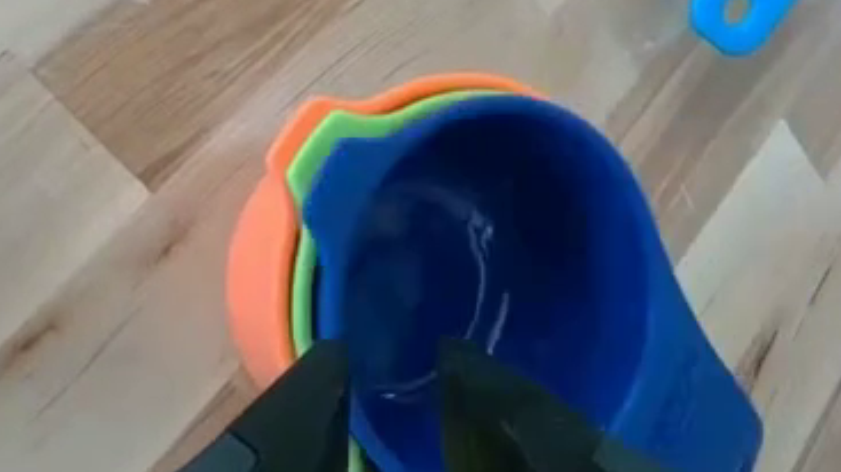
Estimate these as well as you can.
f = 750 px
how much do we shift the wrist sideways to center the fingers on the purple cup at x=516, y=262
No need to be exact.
right by 3 centimeters
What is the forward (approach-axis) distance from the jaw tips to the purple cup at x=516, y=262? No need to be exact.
6 centimeters
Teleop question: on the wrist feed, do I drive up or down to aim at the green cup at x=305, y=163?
up
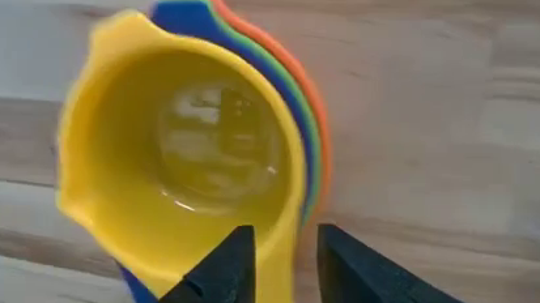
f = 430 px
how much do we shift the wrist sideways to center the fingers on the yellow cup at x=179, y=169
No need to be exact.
left by 4 centimeters
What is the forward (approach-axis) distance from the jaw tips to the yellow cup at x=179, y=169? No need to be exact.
6 centimeters
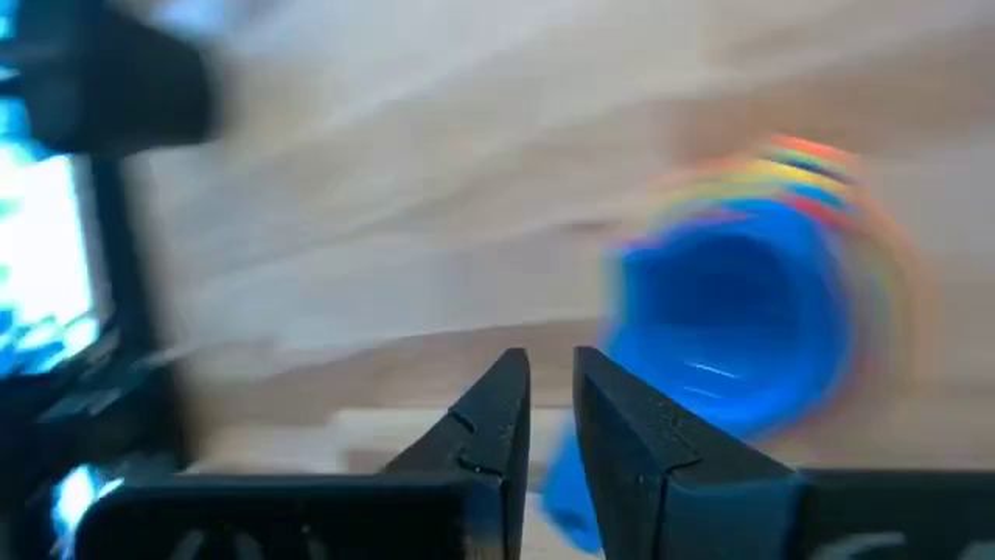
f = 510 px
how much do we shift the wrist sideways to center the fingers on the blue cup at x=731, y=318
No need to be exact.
right by 5 centimeters
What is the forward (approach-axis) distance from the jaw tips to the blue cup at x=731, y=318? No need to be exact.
3 centimeters
